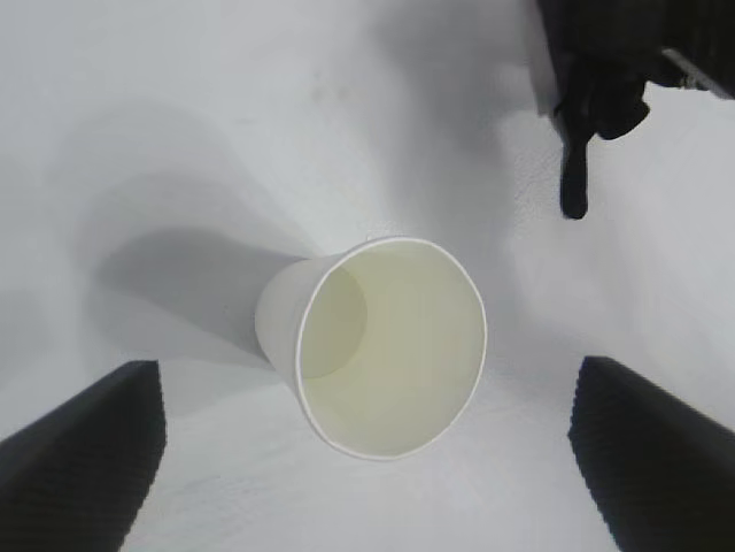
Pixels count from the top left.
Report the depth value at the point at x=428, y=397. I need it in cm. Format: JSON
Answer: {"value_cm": 20.1}
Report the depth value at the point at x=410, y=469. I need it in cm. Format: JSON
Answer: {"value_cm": 27.0}
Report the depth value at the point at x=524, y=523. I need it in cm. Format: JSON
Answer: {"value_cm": 30.2}
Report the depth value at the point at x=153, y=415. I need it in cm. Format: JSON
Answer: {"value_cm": 11.8}
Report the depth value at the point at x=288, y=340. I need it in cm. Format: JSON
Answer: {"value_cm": 17.1}
